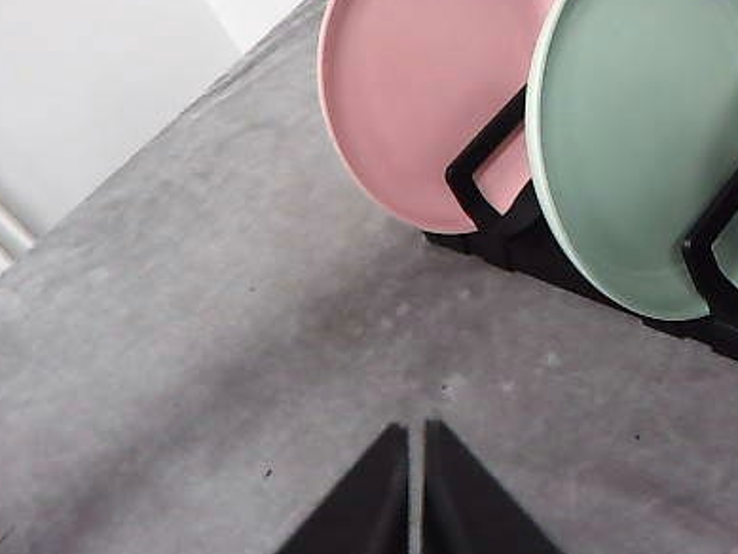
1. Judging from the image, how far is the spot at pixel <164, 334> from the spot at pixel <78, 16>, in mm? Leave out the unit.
1019
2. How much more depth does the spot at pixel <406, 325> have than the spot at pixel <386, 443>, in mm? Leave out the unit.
447
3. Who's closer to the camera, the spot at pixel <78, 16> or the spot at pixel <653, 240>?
spot at pixel <653, 240>
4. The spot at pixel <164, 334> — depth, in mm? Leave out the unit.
689
